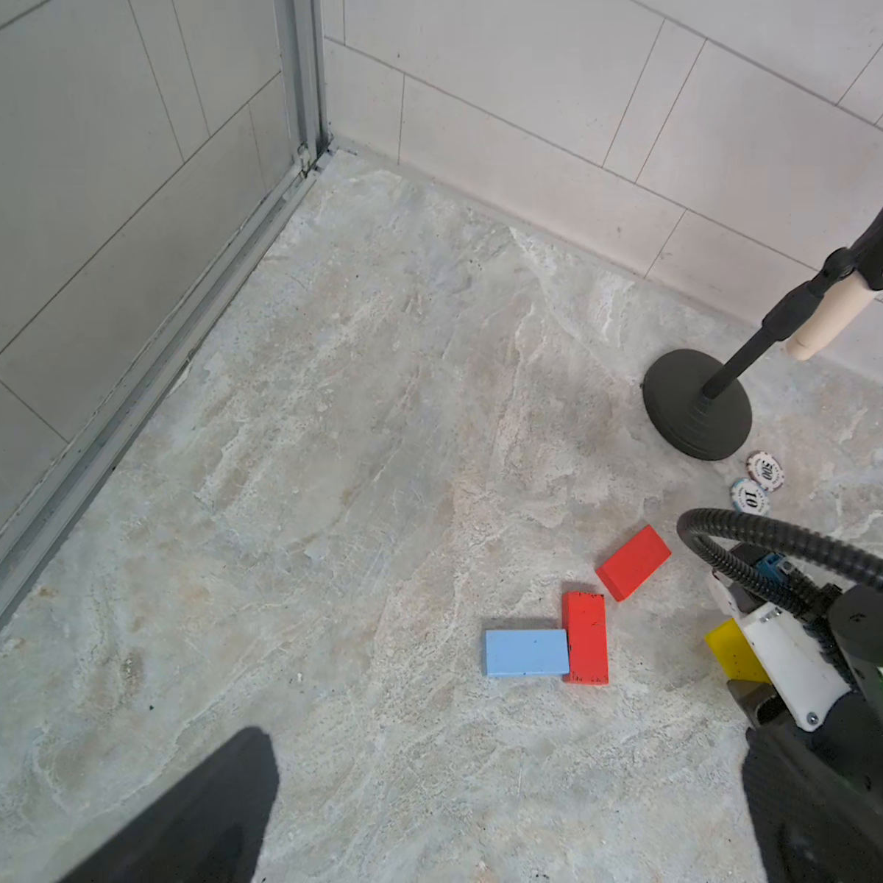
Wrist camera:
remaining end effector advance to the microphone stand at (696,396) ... 15.0 inches
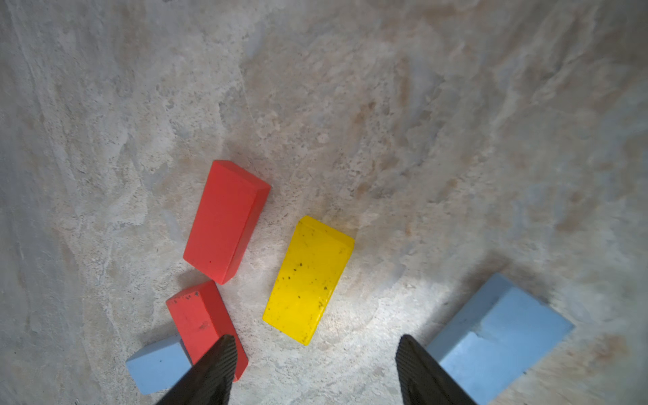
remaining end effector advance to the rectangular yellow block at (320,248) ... 1.3 inches
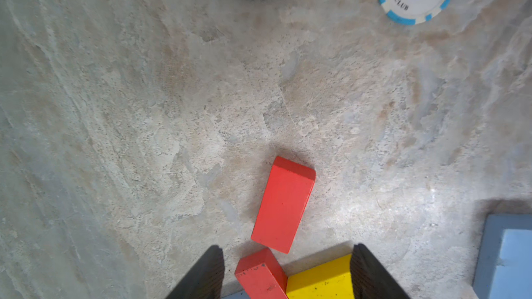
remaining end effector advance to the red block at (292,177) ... 1.9 inches
